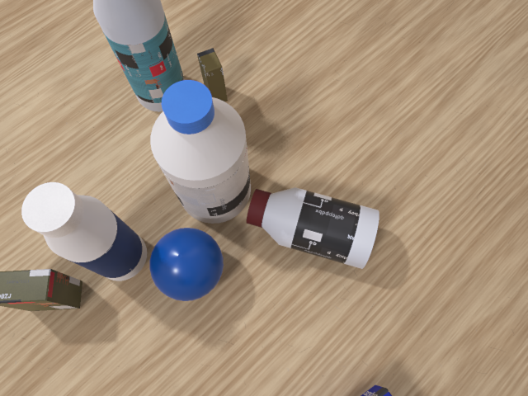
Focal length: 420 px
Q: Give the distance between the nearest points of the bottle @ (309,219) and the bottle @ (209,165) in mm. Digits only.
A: 8
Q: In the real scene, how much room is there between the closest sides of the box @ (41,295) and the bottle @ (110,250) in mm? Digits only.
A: 15
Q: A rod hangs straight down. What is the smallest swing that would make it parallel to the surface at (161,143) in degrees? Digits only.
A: 35
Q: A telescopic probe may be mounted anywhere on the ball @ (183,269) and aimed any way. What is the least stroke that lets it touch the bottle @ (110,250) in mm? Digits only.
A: 13
